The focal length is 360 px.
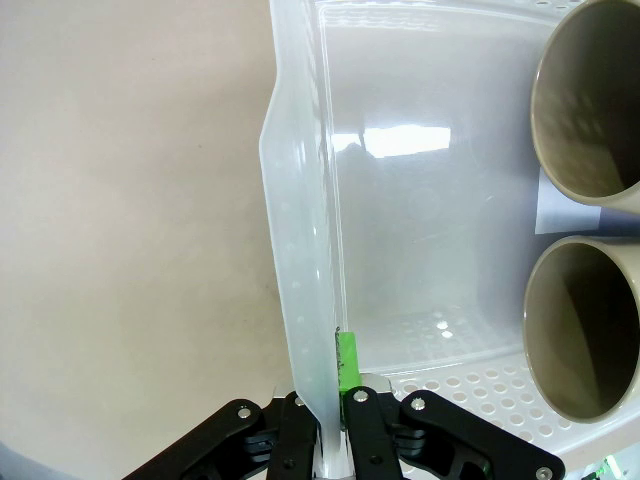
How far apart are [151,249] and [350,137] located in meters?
0.12

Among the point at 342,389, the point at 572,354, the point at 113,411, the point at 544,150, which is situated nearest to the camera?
the point at 342,389

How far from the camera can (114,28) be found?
14.4 cm

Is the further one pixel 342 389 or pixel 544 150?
pixel 544 150

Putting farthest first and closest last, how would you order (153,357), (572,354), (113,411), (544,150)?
(113,411) > (153,357) > (572,354) > (544,150)

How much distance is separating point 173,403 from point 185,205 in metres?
0.14

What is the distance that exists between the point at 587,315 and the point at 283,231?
197mm

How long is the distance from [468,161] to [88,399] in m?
0.31

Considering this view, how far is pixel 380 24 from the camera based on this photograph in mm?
146

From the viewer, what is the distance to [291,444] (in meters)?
0.08

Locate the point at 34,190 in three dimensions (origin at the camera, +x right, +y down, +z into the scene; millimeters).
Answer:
(-177, -34, 174)

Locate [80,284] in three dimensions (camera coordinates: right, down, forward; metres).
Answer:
(-0.151, 0.025, 0.193)

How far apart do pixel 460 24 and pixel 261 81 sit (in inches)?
4.01

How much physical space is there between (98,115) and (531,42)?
9.22 inches

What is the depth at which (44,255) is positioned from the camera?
7.41 inches

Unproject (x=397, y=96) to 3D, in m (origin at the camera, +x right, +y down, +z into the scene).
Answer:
(0.036, -0.069, 0.157)

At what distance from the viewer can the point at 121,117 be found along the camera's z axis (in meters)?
0.16

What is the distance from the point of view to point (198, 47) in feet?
0.49

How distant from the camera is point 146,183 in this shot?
6.77 inches

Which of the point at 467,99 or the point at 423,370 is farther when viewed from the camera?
the point at 423,370

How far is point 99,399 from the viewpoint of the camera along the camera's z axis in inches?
8.86

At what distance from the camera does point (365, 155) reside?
0.542 feet
